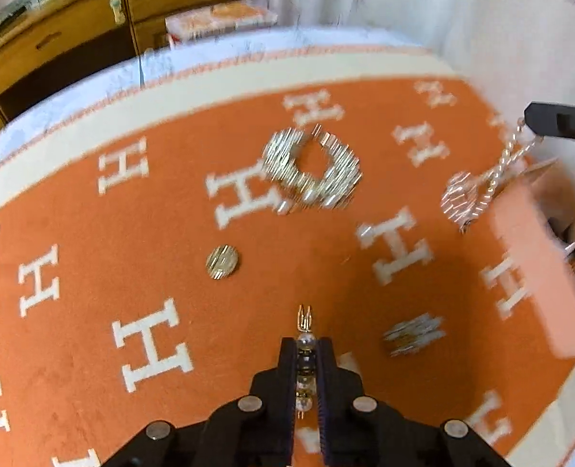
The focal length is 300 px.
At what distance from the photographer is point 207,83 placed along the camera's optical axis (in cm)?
27.1

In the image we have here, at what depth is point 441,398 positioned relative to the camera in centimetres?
14.8

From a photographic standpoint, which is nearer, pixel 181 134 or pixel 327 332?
pixel 327 332

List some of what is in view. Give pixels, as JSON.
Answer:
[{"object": "pearl pin", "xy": [304, 332]}]

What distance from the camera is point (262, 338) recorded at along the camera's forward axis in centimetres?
16.1

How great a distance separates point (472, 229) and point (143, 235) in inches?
9.97

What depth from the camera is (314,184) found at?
205mm

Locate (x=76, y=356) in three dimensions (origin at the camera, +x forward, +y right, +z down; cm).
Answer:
(14.3, -14.0, 7.4)

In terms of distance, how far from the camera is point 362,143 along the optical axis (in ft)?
0.791

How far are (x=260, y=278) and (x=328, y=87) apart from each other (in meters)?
0.214

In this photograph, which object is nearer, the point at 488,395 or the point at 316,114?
the point at 488,395

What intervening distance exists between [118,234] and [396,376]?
0.209 m

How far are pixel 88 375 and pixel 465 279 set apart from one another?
27.2cm

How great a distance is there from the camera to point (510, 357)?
162 mm

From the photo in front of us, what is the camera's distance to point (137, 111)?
247 millimetres

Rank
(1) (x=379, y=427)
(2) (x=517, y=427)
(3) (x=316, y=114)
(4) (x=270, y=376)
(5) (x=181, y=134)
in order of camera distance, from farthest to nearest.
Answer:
1. (3) (x=316, y=114)
2. (5) (x=181, y=134)
3. (2) (x=517, y=427)
4. (4) (x=270, y=376)
5. (1) (x=379, y=427)

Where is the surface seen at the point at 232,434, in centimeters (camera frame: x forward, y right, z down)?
(6.0, -1.4, 4.9)

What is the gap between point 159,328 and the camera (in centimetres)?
15.9
